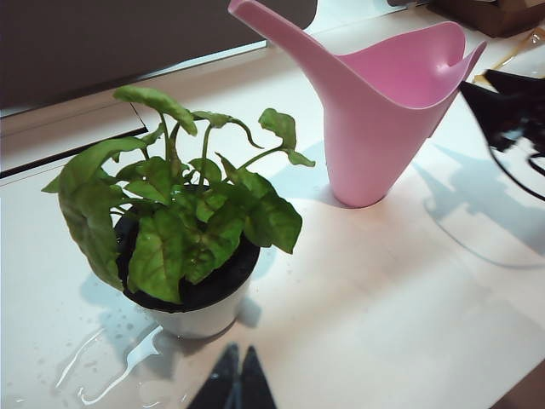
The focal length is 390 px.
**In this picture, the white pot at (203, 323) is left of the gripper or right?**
left

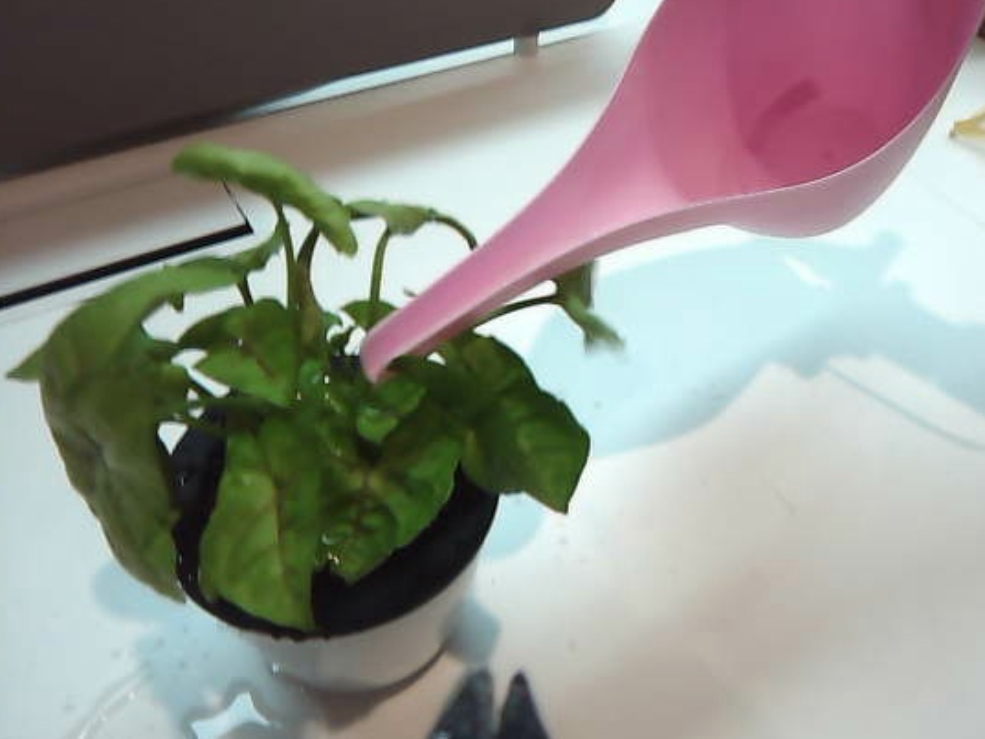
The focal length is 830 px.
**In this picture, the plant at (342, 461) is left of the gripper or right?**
left

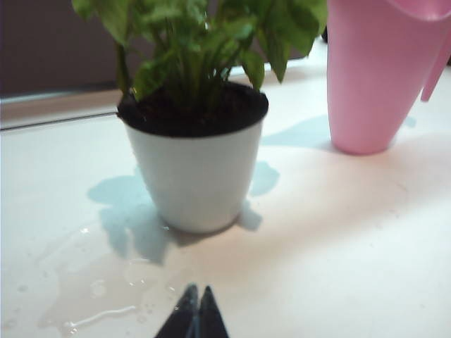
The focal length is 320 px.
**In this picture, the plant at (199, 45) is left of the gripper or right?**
left

